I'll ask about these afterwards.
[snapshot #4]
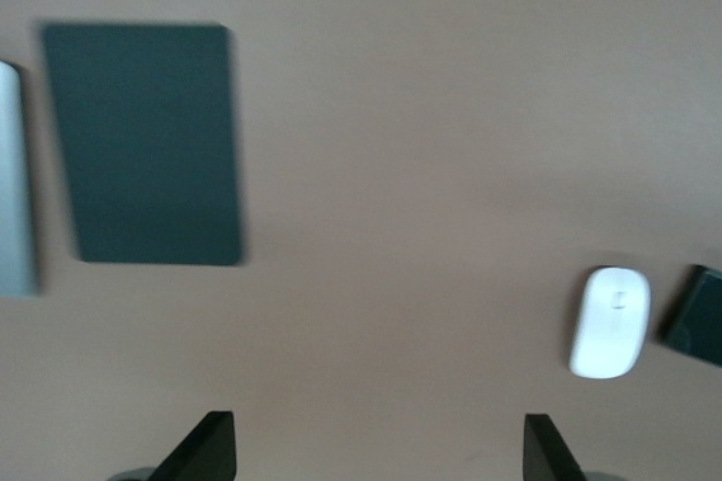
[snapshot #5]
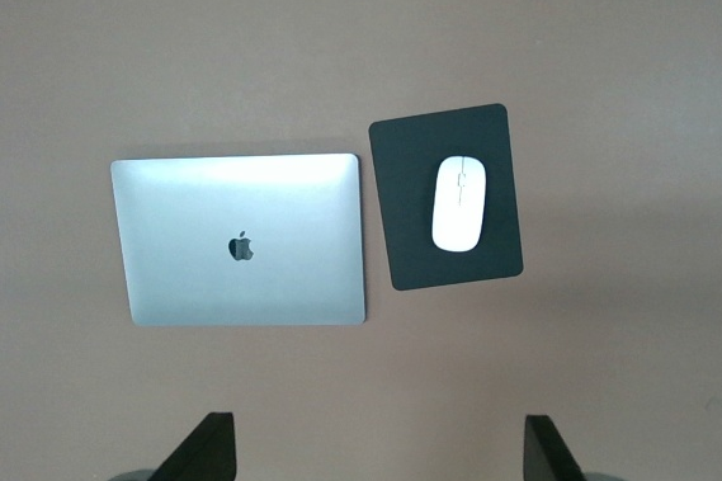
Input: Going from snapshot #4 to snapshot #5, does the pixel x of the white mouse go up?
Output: no
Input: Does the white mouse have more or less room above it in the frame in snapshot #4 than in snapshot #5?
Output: more
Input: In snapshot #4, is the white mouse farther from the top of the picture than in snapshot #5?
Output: yes
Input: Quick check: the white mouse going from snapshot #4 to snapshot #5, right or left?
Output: left
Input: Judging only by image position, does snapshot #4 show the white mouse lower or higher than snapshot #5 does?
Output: lower
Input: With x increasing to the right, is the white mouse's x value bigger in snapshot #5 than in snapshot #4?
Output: no
